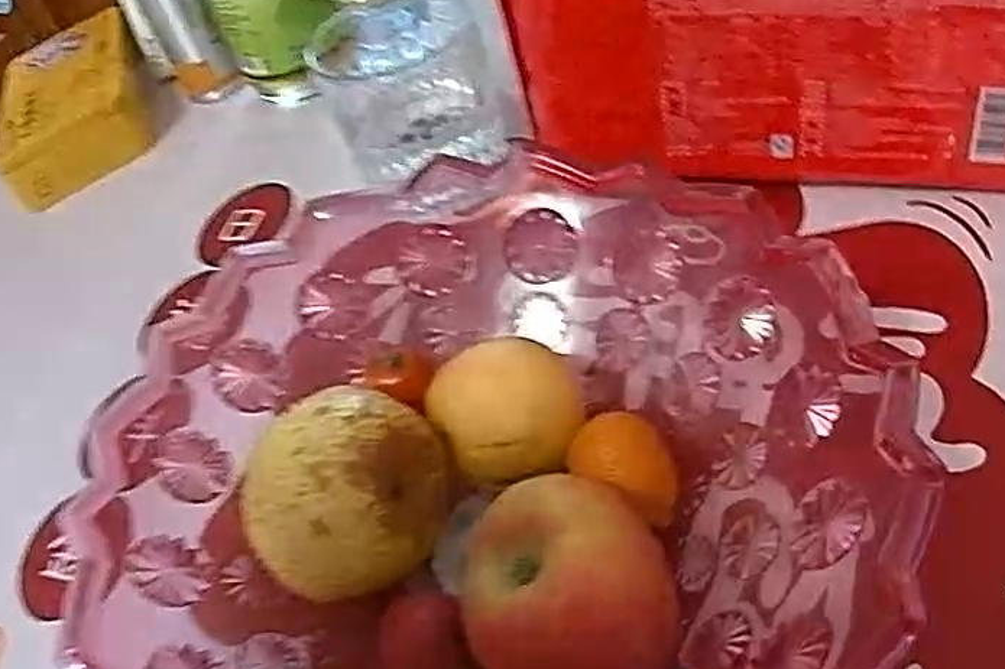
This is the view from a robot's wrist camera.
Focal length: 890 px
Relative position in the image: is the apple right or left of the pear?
right
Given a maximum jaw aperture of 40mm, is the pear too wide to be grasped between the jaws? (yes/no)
yes
